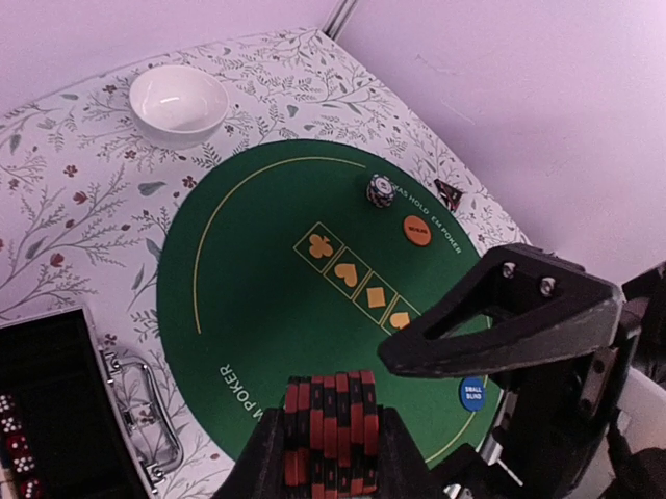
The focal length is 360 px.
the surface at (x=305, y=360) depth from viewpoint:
34.4 cm
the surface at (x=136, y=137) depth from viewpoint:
37.2 cm
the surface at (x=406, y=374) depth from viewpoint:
9.7 cm
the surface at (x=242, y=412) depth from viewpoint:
29.2 cm
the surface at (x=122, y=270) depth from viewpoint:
30.1 cm
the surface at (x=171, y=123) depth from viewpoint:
37.8 cm
